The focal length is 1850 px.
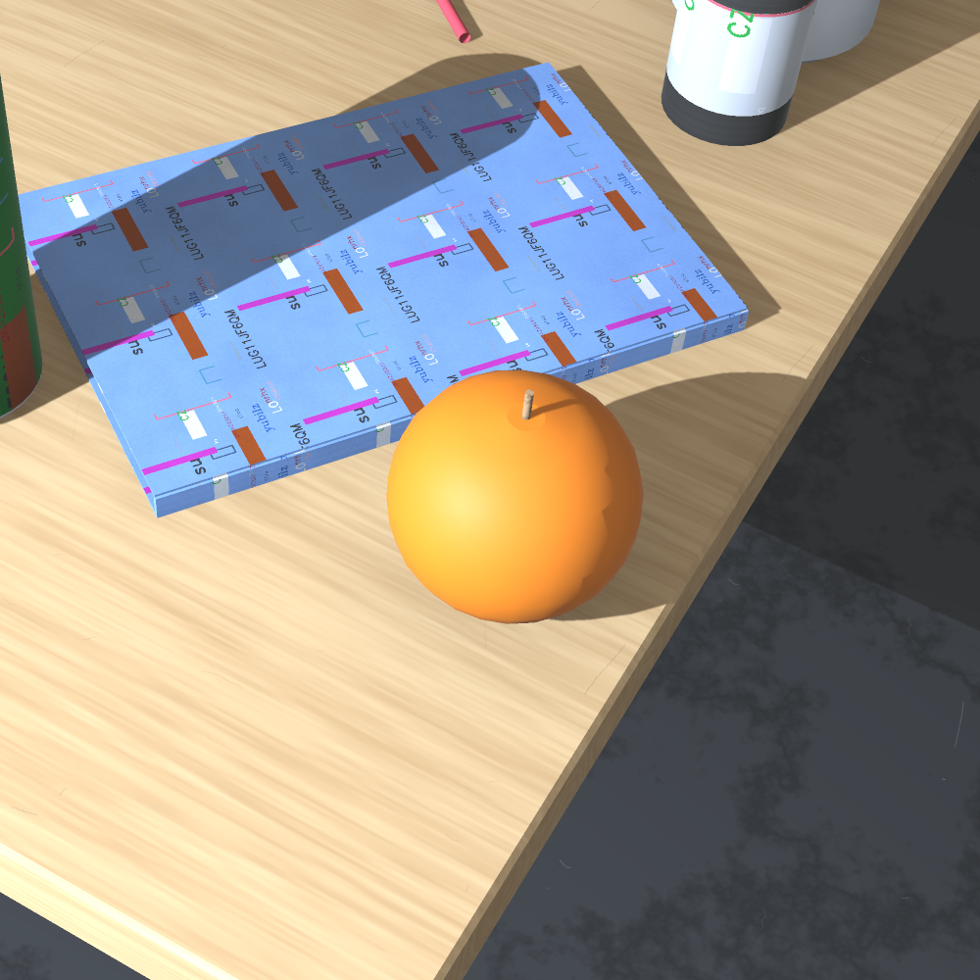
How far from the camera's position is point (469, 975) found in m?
1.34

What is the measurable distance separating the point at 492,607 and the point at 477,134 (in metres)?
0.24

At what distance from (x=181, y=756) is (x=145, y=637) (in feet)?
0.14

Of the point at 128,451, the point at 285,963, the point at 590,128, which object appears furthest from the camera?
the point at 590,128

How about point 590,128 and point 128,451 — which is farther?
point 590,128

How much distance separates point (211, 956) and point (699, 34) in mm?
396

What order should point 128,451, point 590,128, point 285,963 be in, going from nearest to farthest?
1. point 285,963
2. point 128,451
3. point 590,128

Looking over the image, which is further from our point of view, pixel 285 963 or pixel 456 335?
pixel 456 335

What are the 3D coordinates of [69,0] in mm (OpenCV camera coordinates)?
(-173, -201, 759)

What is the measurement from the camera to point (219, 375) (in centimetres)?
61.7

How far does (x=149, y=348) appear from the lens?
2.043ft

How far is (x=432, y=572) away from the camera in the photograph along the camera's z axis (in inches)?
21.30

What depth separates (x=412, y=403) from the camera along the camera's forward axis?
0.62 metres

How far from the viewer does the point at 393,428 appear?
613 millimetres

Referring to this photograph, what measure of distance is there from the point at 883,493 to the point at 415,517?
1.20 metres

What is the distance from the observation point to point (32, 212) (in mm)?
661

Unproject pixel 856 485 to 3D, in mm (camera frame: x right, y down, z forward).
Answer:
(332, -4, 1678)

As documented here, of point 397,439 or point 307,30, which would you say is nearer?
point 397,439

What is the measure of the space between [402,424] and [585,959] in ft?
2.73

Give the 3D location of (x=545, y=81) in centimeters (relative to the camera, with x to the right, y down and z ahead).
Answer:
(2.2, -16.2, 73.4)

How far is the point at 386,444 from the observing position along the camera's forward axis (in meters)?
0.62

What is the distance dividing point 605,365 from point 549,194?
0.08 meters

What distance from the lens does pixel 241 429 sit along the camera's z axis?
603 millimetres
